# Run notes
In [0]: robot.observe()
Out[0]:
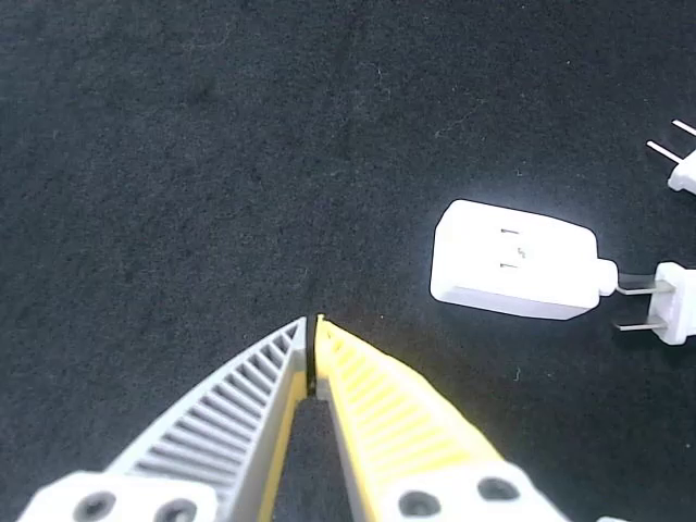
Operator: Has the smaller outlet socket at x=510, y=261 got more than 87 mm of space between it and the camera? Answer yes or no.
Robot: Yes
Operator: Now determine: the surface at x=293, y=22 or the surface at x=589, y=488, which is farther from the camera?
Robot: The surface at x=293, y=22
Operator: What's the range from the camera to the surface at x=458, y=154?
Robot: 189 mm
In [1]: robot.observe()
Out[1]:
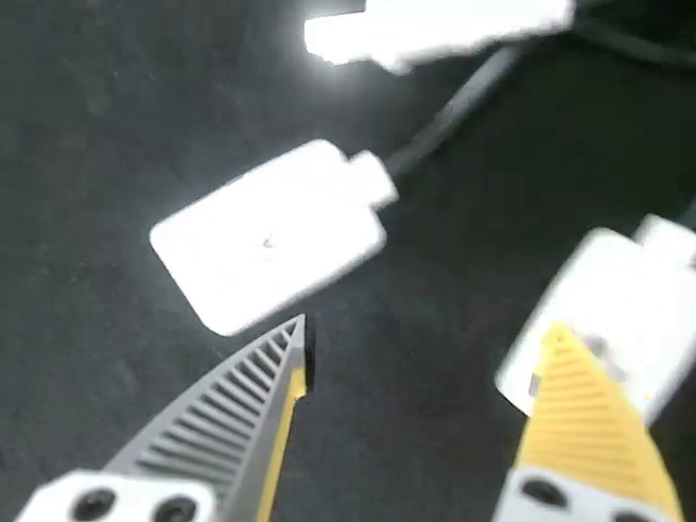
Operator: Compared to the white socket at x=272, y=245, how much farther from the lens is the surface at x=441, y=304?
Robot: 22 mm
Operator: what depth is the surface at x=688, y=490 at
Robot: 148 mm
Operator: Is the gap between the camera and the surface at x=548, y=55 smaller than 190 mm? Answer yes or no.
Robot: Yes
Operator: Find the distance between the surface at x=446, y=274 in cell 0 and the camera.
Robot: 152 mm
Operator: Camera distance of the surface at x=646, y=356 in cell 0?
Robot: 158 mm
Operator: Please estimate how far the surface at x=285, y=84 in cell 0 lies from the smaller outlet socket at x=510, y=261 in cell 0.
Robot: 117 mm
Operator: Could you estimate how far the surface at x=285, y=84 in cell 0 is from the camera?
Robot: 204 mm
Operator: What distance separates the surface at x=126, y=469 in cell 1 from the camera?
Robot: 78 mm
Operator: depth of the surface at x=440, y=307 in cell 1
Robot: 139 mm
